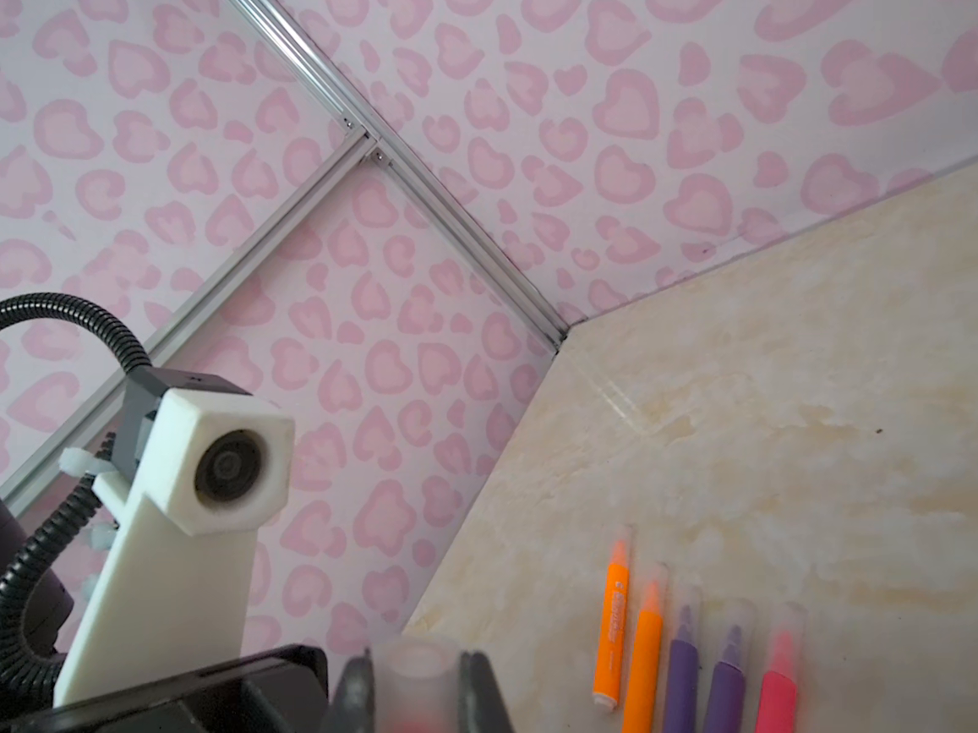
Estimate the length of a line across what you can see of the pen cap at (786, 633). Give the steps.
Physical size ~ 3.8 cm
Endpoints: (780, 674), (791, 603)
Size in pixels = sqrt((791 - 780)**2 + (674 - 603)**2) = 72 px
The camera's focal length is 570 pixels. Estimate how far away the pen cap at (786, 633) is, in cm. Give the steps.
Depth = focal length * physical size / size in pixels = 570 * 3.8 / 72 = 30.1 cm
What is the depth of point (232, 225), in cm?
71.9
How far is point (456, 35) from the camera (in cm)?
65.5
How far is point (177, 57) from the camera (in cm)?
72.4
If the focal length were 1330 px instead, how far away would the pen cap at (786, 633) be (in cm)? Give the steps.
Depth = focal length * physical size / size in pixels = 1330 * 3.8 / 72 = 70.2 cm
